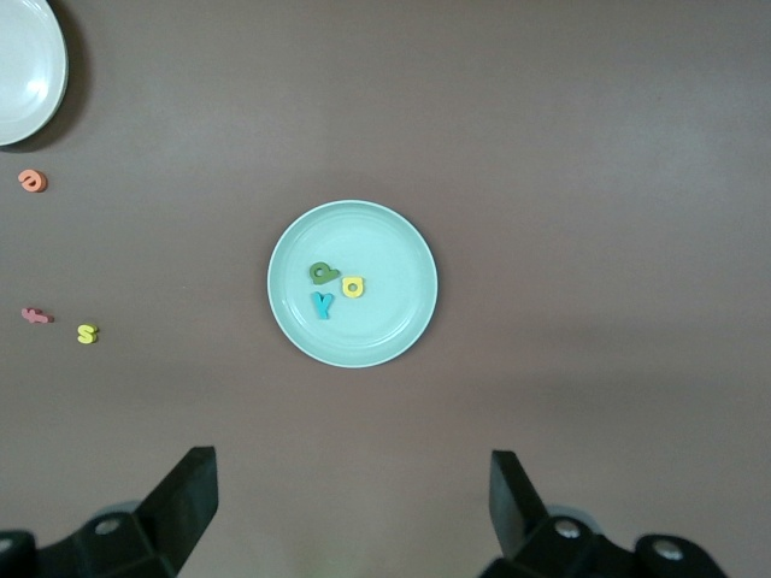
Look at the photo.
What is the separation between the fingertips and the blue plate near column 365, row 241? 40.9 cm.
